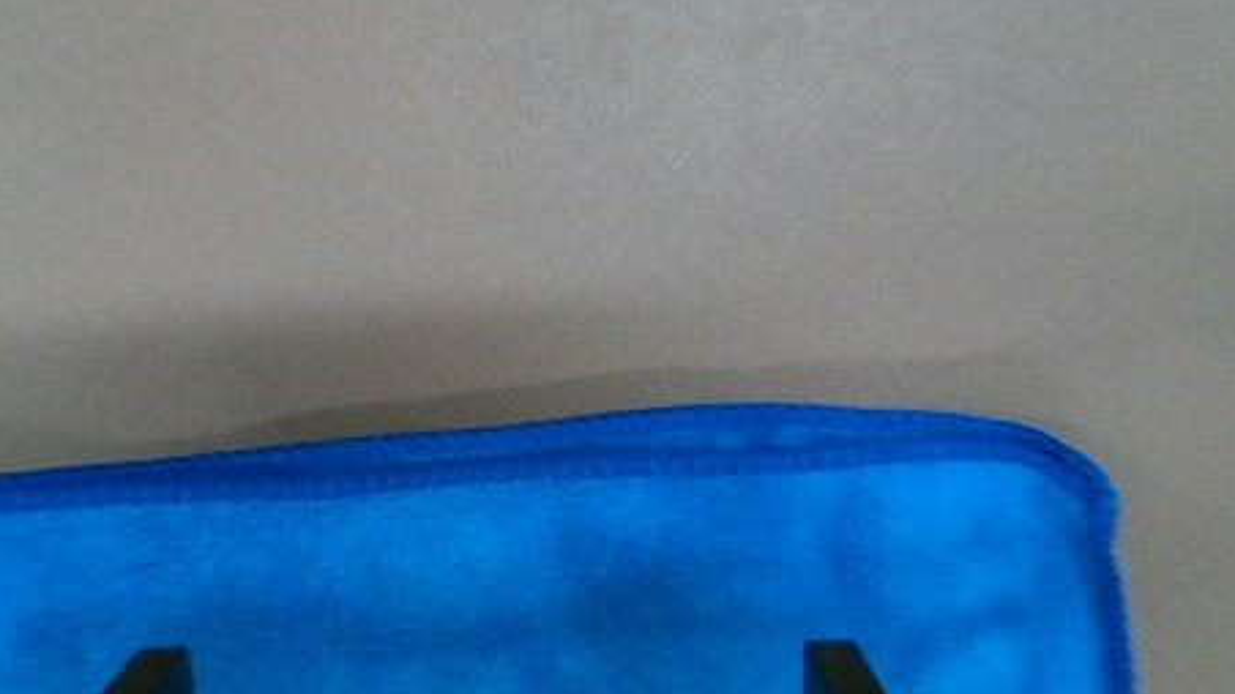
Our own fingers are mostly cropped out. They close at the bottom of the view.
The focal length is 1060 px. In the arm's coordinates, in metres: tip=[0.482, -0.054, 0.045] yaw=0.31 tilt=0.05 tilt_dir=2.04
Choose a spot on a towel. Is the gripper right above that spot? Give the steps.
Towel: at (498, 654)
Going straight down, the gripper lands at: (513, 573)
Offset right in the image ~ -0.003 m
Offset up in the image ~ -0.017 m
Image right, in the arm's axes = (cos(yaw), sin(yaw)) = (cos(0.31), sin(0.31)) = (0.952, 0.305)
Image up, in the arm's axes = (-sin(yaw), cos(yaw)) = (-0.305, 0.952)
Move = offset right * image right + offset up * image up = -0.003 * (0.952, 0.305) + (-0.017) * (-0.305, 0.952) = (0.002, -0.017) m
New position = tip + move = (0.482, -0.054) + (0.002, -0.017) = (0.484, -0.071) m
Distance to move = sqrt(0.002**2 + (-0.017)**2) = 0.017 m
Lined up (within 0.02 m)? 0.017 < 0.02, so yes
